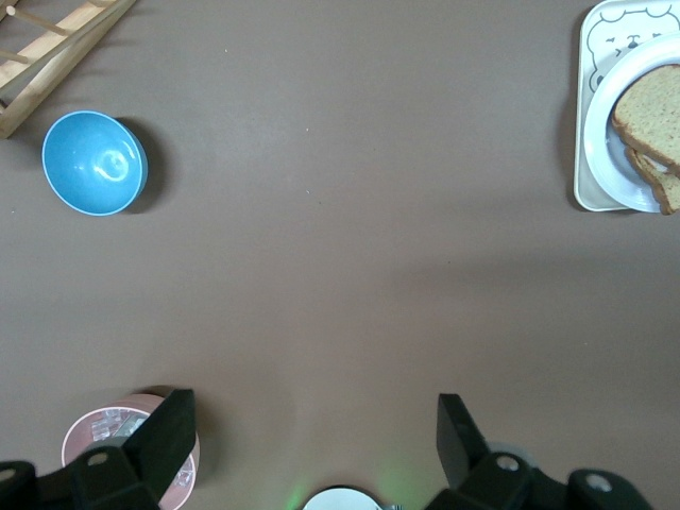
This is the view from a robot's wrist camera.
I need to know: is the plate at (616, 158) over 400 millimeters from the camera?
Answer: yes
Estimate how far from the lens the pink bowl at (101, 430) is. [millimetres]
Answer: 644 millimeters
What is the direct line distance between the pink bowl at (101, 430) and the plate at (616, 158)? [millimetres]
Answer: 858 millimeters
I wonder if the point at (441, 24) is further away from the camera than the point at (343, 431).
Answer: no
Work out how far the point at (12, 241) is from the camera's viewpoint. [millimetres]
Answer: 626 millimeters
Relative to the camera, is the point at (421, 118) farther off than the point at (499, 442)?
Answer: no
